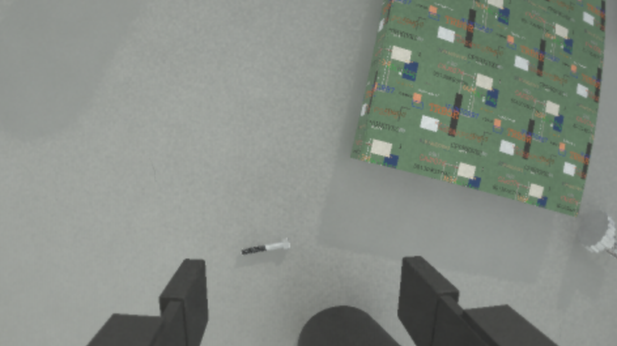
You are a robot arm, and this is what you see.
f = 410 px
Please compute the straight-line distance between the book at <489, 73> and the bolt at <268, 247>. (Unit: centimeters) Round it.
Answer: 16 centimeters
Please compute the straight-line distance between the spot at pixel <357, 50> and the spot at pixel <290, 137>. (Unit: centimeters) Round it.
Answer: 6 centimeters
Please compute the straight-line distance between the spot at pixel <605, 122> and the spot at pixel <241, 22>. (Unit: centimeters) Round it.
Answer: 26 centimeters
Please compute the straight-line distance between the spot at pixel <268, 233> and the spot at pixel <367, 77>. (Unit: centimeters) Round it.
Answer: 11 centimeters
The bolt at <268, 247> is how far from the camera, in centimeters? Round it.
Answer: 23 centimeters
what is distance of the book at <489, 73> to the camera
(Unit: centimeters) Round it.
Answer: 21 centimeters
